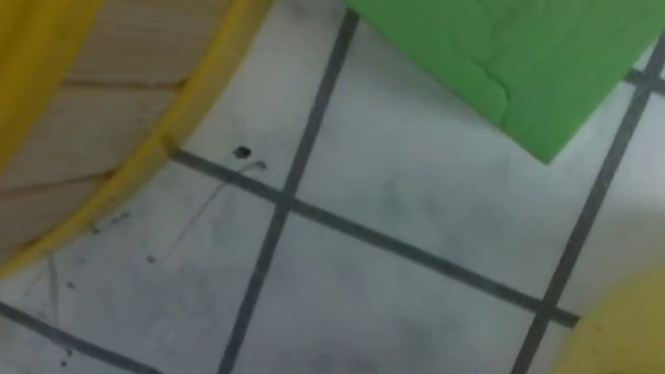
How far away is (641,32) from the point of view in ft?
0.34

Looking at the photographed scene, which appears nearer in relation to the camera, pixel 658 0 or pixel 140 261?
pixel 658 0

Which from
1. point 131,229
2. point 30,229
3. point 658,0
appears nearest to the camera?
point 658,0

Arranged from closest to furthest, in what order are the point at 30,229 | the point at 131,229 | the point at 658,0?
the point at 658,0
the point at 30,229
the point at 131,229

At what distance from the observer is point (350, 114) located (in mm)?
147

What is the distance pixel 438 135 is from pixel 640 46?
0.145 feet

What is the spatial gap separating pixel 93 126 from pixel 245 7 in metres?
0.03

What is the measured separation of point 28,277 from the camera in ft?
0.53

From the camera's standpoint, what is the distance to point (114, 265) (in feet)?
0.52

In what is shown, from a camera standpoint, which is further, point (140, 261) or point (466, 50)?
point (140, 261)

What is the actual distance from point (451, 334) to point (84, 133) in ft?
0.22

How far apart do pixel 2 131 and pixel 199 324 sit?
6.7cm

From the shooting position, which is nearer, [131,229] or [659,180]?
[659,180]

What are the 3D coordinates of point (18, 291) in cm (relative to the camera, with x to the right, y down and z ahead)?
(-5.8, 1.9, 16.3)

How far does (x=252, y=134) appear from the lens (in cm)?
15.1

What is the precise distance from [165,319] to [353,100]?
0.05 meters

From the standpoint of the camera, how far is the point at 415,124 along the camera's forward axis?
14.4 centimetres

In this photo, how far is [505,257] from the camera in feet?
0.47

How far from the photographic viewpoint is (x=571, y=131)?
4.21 inches

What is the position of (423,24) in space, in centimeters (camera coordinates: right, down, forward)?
(1.1, -2.0, 10.9)

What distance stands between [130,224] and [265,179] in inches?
1.05

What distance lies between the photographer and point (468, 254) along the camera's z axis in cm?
14.3

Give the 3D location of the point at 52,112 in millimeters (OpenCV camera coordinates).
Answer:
(-32, -9, 104)
